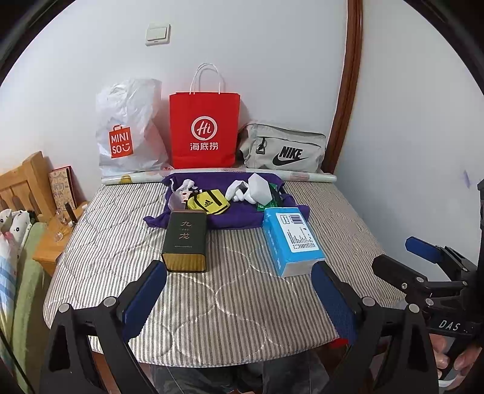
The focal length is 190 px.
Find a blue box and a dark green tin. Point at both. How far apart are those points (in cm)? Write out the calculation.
Blue box: at (290, 242), depth ≈ 35.0 cm
Dark green tin: at (185, 241), depth ≈ 32.2 cm
Gap in the image plane ≈ 19.7 cm
Depth gap = 35.0 − 32.2 = 2.8 cm
Distance = √(gap in the image plane² + depth gap²) = √(19.7² + 2.8²) = 19.9 cm
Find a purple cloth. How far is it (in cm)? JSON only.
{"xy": [230, 218], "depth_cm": 42.9}
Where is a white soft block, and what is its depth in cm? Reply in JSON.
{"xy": [259, 190], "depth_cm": 46.3}
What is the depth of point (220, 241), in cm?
41.8
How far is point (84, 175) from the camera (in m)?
0.641
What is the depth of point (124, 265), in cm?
32.5
